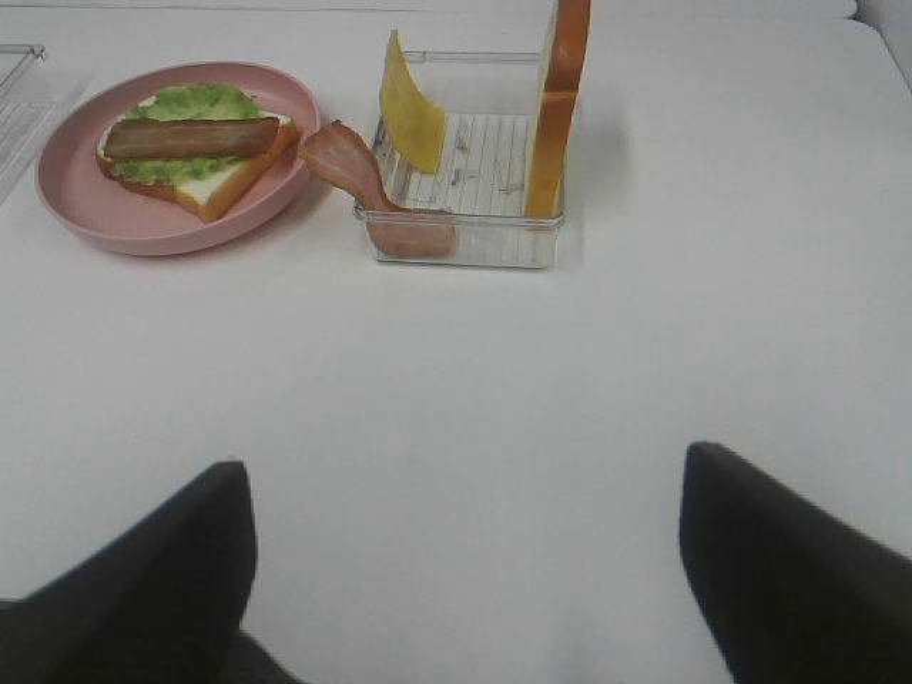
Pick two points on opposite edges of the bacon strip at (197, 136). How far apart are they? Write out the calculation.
Physical size ≈ 12.5 cm
Edge pixels: (107, 138), (274, 136)
Size in pixels = √((274 − 107)² + (138 − 136)²) = 167 px
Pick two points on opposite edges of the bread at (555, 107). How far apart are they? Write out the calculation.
Physical size ≈ 2.1 cm
Edge pixels: (537, 104), (573, 110)
Size in pixels = √((573 − 537)² + (110 − 104)²) = 36 px
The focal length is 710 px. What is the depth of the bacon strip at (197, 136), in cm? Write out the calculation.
Distance from the camera = focal length × physical size ÷ size in pixels = 710 × 12.5 ÷ 167 = 53.1 cm
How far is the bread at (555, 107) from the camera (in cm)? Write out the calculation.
Distance from the camera = focal length × physical size ÷ size in pixels = 710 × 2.1 ÷ 36 = 41.4 cm
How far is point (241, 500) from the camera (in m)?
0.113
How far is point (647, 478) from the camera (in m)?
0.372
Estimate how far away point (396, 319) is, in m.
0.447
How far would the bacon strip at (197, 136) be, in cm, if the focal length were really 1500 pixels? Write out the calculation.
Distance from the camera = focal length × physical size ÷ size in pixels = 1500 × 12.5 ÷ 167 = 112.3 cm
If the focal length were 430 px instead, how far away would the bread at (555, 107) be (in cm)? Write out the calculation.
Distance from the camera = focal length × physical size ÷ size in pixels = 430 × 2.1 ÷ 36 = 25.1 cm
